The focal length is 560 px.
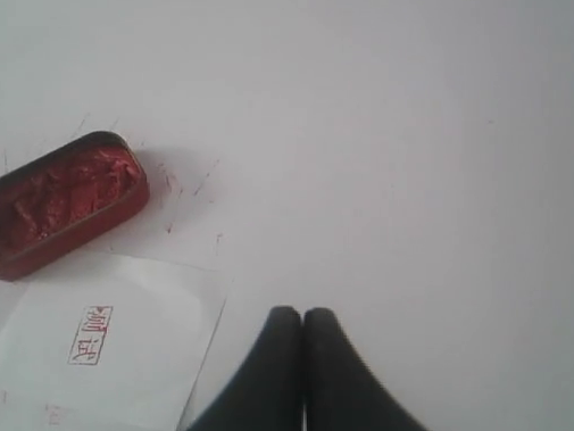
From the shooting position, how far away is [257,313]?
0.359 meters

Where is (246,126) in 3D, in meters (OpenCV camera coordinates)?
(-0.033, -0.072, 0.457)

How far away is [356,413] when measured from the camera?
0.074 metres

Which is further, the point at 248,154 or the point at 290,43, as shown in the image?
the point at 290,43

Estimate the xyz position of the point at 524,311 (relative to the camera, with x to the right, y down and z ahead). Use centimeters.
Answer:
(14.1, 5.7, 33.5)

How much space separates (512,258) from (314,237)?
0.128m

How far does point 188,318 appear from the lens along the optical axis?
1.194 ft

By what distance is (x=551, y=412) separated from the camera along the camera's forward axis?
0.301 meters

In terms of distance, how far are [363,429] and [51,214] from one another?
40.2cm

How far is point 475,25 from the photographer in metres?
0.489

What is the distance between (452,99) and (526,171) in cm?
8.6

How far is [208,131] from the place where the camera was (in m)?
0.460

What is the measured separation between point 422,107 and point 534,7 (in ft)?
0.516

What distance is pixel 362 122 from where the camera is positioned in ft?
1.450

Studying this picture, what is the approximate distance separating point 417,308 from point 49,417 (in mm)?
229

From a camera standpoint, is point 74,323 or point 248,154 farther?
point 248,154

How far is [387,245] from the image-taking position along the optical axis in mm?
374

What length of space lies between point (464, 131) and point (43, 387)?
0.337m

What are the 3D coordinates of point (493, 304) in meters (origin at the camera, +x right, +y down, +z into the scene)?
(0.125, 0.054, 0.340)

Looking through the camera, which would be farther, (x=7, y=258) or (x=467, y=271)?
(x=7, y=258)

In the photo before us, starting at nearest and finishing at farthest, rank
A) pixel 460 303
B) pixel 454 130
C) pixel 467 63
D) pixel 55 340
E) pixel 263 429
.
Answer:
pixel 263 429 → pixel 460 303 → pixel 55 340 → pixel 454 130 → pixel 467 63

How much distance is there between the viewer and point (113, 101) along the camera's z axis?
0.497 m

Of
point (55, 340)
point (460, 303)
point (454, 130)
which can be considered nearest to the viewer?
point (460, 303)
